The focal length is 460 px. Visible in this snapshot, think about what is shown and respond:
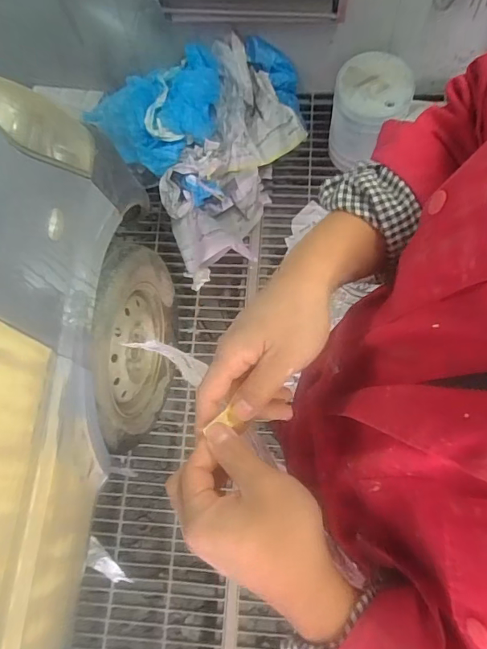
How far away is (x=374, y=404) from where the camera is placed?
300mm

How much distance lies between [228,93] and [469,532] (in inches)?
67.49

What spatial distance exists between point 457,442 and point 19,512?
719 millimetres

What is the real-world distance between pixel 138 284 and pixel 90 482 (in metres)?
0.541

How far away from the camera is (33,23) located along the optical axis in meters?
1.640

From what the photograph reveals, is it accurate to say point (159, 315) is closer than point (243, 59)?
Yes

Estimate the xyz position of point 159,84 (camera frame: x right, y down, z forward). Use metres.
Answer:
(-0.277, -0.806, 1.603)

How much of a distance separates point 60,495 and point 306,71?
64.53 inches

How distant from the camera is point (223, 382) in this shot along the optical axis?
35.3 centimetres

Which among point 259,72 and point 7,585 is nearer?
point 7,585

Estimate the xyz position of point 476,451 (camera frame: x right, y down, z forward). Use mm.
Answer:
(113, 61, 211)

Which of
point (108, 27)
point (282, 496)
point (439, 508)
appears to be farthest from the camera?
point (108, 27)

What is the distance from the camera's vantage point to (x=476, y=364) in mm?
241

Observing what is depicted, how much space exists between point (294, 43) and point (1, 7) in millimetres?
968

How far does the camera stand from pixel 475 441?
0.213 m

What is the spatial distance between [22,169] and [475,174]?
69.8cm

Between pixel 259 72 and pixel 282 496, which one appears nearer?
pixel 282 496

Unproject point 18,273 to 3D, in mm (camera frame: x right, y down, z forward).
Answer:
(-345, -77, 734)

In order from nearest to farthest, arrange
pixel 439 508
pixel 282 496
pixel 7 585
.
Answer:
pixel 439 508, pixel 282 496, pixel 7 585

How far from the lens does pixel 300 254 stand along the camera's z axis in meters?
0.367

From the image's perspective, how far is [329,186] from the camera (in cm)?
39.3

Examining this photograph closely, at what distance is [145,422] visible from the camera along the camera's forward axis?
138.3cm

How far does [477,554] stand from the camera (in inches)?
8.75
